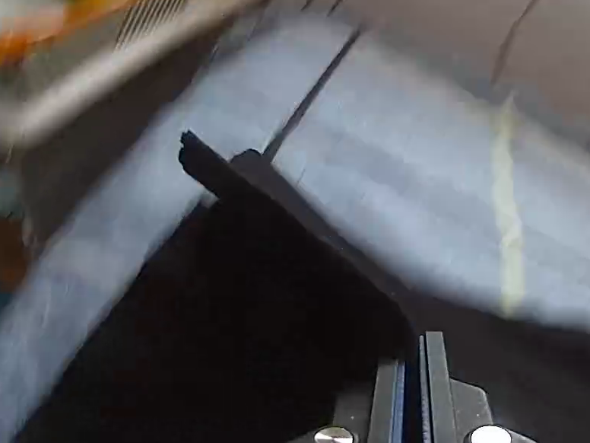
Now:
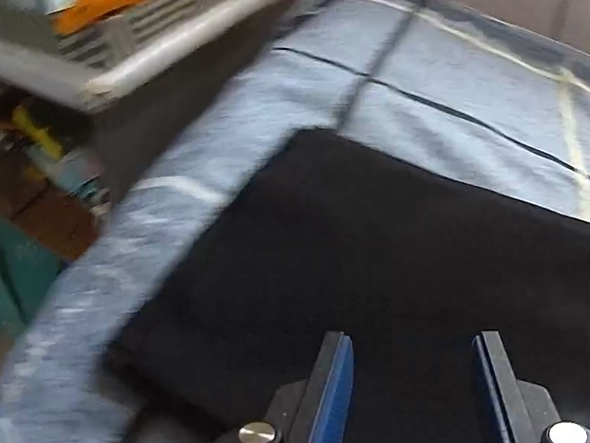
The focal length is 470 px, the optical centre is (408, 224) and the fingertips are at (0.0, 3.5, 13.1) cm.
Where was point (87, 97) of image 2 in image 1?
[7, 133]
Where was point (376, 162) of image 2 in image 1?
[290, 221]
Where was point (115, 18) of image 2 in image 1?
[36, 51]
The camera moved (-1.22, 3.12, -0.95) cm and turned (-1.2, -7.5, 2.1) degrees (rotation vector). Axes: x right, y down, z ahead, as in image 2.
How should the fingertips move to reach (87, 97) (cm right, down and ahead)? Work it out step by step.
In image 1: (7, 133)
Lens distortion: too large to triangulate
Estimated depth: about 24.1 cm
Right of the camera: about -20.5 cm
Down from the camera: about -8.1 cm
Offset = (right, down, depth) - fingertips = (-20.5, -8.1, 24.1) - (0.0, 3.5, 13.1) = (-20.5, -11.6, 11.0) cm
Is that point where the fingertips would close? no
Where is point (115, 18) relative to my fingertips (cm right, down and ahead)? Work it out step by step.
In image 1: (36, 51)
Lens distortion: too large to triangulate
Estimated depth: about 23.3 cm
Right of the camera: about -18.4 cm
Down from the camera: about -12.9 cm
Offset = (right, down, depth) - fingertips = (-18.4, -12.9, 23.3) - (0.0, 3.5, 13.1) = (-18.4, -16.4, 10.2) cm
Is that point where the fingertips would close? no
